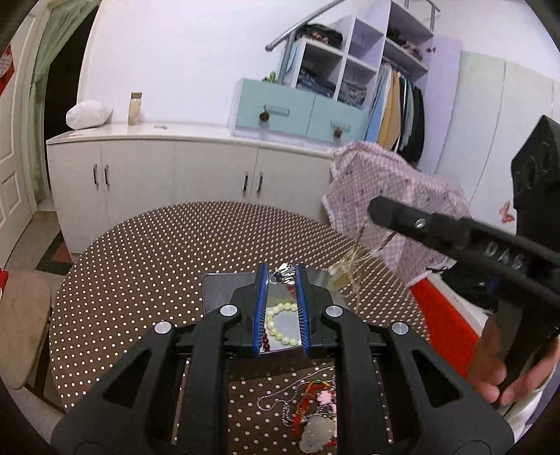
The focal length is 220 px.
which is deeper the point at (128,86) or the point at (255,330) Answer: point at (128,86)
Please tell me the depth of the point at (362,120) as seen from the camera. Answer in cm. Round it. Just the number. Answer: 109
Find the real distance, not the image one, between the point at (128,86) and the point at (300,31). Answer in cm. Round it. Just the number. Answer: 106
